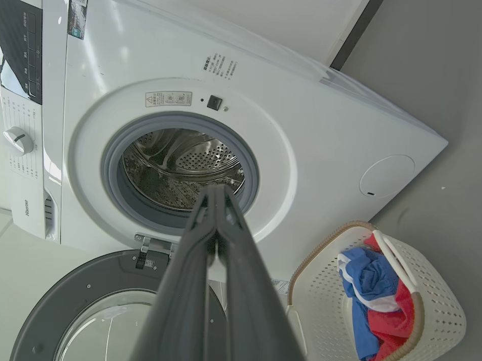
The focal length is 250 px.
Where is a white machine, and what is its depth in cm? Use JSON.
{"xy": [162, 104], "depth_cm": 44.2}
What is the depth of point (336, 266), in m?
0.588
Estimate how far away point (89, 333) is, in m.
0.524
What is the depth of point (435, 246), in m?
0.469
